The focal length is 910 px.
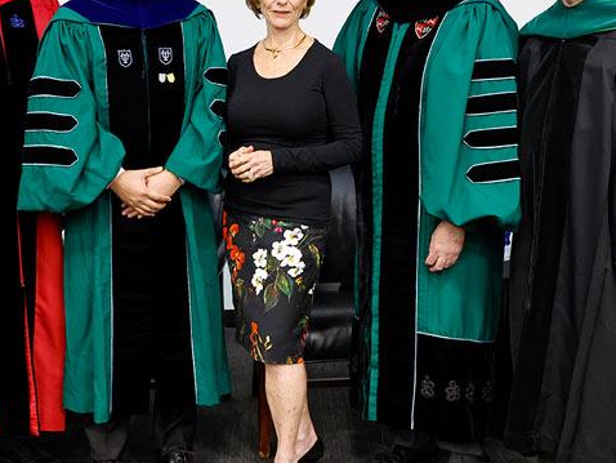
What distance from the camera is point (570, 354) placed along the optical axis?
7.93 ft

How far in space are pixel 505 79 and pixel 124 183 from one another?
3.42ft

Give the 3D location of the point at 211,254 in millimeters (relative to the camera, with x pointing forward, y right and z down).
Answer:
(2639, -279, 67)

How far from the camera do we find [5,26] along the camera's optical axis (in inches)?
99.5

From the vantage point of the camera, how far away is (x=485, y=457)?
104 inches

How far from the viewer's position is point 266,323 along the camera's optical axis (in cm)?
240

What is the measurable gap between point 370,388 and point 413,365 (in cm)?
15

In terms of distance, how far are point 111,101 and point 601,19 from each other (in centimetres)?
130

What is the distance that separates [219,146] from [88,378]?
30.2 inches

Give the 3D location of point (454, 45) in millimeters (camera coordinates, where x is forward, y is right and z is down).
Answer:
(2344, 379, -481)

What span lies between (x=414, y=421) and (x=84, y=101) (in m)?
1.27

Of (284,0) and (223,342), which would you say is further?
(223,342)

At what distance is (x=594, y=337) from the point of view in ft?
7.75

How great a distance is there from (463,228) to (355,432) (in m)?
1.01

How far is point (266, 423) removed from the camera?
2.87 m

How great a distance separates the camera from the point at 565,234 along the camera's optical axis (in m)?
2.37

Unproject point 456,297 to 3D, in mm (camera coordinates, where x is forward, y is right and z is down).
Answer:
(2479, 402, 177)

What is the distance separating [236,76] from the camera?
2.45m

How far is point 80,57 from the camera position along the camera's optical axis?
2394mm
